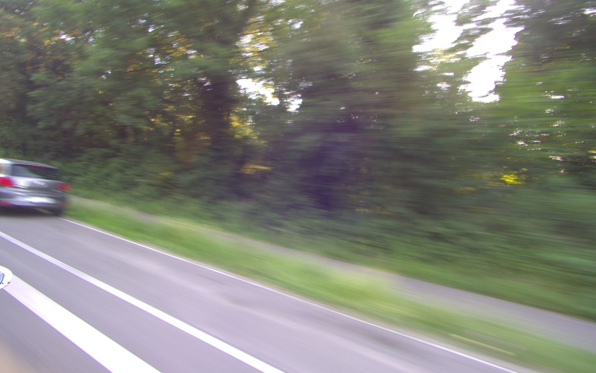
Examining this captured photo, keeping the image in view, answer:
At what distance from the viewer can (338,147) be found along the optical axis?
10.2 metres

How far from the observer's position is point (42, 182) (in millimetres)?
7500

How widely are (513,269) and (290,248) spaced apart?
5.91m

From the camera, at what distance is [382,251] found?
30.8ft

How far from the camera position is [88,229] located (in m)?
7.86

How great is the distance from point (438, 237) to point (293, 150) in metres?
5.28

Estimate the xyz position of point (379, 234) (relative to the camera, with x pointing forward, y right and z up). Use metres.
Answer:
(8.88, 2.31, -1.10)

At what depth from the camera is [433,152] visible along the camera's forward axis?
9229 millimetres

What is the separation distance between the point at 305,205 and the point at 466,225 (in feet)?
17.0

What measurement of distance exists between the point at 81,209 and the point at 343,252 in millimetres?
8519

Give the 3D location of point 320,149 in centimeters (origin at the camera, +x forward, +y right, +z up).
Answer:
(1164, 81, 164)

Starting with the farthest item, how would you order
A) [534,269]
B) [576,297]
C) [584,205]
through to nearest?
[584,205] → [534,269] → [576,297]

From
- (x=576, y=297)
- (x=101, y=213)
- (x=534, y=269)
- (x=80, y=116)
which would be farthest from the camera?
(x=80, y=116)

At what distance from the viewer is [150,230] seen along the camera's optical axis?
8244 millimetres

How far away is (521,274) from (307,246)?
552 cm

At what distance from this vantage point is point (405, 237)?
356 inches

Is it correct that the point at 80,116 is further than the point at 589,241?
Yes

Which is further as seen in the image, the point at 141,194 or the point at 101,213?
the point at 141,194

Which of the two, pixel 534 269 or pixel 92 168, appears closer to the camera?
pixel 534 269

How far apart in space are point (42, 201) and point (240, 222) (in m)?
5.91

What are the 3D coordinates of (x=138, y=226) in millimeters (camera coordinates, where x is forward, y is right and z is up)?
(8272, -4343, -827)

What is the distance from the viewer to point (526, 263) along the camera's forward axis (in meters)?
7.49

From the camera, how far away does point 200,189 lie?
1475cm
